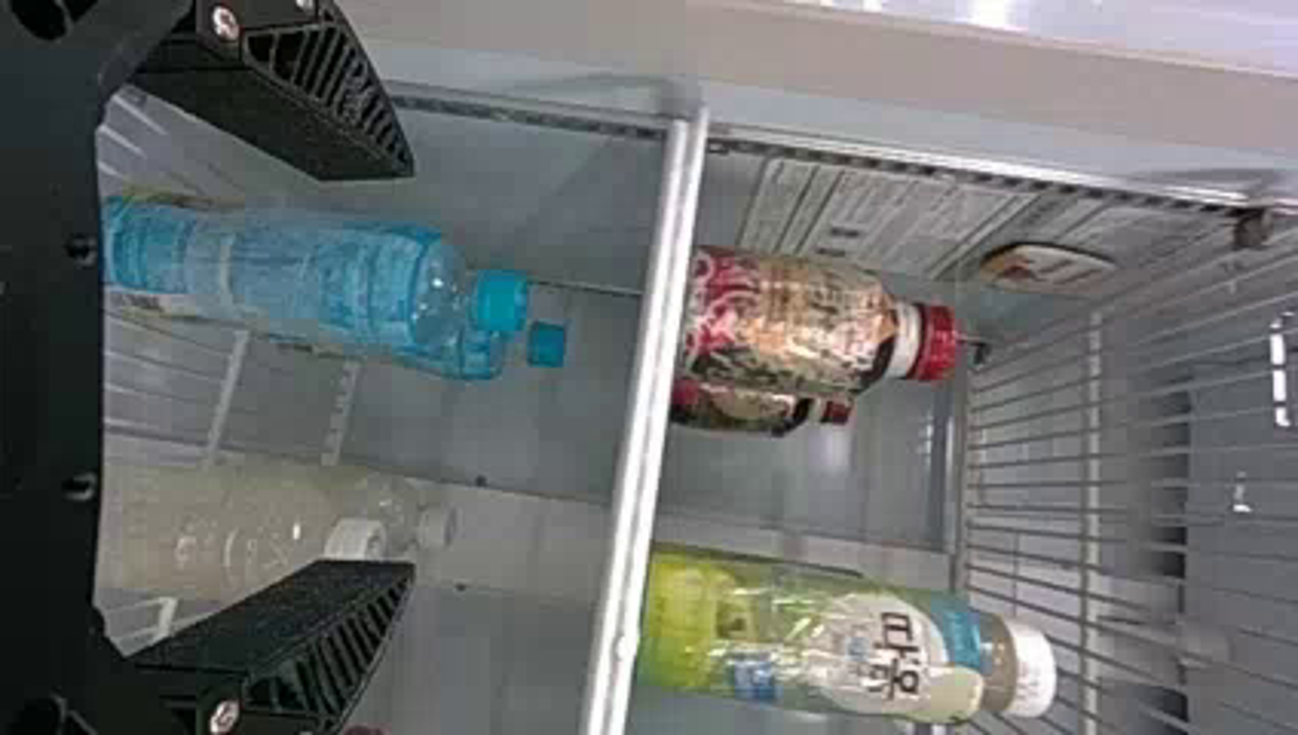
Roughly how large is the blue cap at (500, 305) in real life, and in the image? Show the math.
Real size ~ 3.0 cm
Edges: (500, 271), (500, 332)
Apparent size = 332 - 271 = 61 px
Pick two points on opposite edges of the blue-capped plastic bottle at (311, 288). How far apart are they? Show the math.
Real size ~ 6.1 cm
Edges: (304, 340), (321, 216)
Apparent size = sqrt((321 - 304)**2 + (340 - 216)**2) = 125 px
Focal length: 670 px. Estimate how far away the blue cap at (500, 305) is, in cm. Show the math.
Depth = focal length * real size / apparent size = 670 * 3.0 / 61 = 33.0 cm
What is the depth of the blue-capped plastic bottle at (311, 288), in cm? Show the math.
Depth = focal length * real size / apparent size = 670 * 6.1 / 125 = 32.7 cm
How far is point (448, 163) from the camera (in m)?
0.394
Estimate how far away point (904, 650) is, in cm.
27.0
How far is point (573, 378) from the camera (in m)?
0.618
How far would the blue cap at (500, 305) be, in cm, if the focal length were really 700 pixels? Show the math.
Depth = focal length * real size / apparent size = 700 * 3.0 / 61 = 34.4 cm
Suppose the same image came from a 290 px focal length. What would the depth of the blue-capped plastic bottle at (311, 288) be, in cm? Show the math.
Depth = focal length * real size / apparent size = 290 * 6.1 / 125 = 14.2 cm
